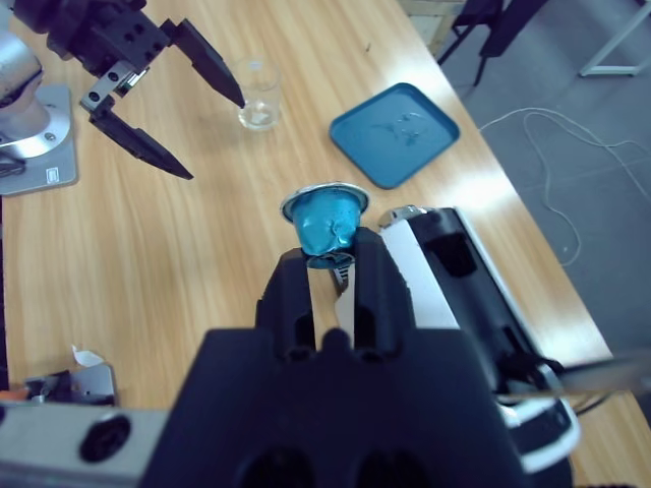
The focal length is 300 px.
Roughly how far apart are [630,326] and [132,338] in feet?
6.804

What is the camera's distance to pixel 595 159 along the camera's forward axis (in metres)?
1.897

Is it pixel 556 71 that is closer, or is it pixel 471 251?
pixel 471 251

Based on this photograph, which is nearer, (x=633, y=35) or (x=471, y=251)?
(x=471, y=251)

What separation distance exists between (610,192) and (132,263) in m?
2.449

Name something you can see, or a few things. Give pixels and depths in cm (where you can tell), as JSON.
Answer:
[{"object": "teal capsule", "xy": [326, 218], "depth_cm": 11.5}, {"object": "small clear glass", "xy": [259, 92]}, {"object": "teal tray", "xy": [396, 133], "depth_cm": 57.1}, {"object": "white coffee machine", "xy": [458, 268], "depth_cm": 23.2}]

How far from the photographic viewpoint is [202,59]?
291 millimetres

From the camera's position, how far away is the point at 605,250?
162.7cm

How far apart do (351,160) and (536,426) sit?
444 mm

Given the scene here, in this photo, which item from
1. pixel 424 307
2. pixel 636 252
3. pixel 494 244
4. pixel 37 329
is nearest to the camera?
pixel 424 307

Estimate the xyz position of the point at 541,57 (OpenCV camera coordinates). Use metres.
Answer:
(1.554, -1.504, 2.215)

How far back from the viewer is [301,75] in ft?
1.906

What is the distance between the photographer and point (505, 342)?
0.212 metres

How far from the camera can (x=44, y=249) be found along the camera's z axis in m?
0.379

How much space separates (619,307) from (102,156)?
6.984 ft

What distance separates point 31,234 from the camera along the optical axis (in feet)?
1.255

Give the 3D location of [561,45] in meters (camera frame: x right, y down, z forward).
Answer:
(1.826, -1.707, 2.347)

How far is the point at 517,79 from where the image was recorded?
2.039m
